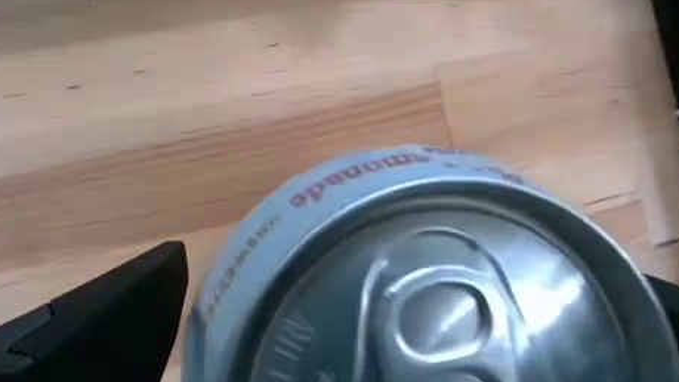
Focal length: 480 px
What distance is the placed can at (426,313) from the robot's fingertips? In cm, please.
5.4
